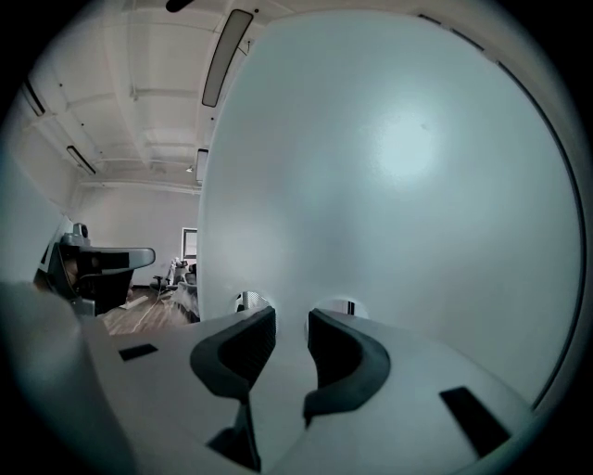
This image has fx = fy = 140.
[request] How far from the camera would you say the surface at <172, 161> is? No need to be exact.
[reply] About 3.0 meters
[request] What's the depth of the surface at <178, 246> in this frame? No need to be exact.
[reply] About 3.6 meters
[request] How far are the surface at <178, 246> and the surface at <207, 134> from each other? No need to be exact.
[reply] About 3.3 meters
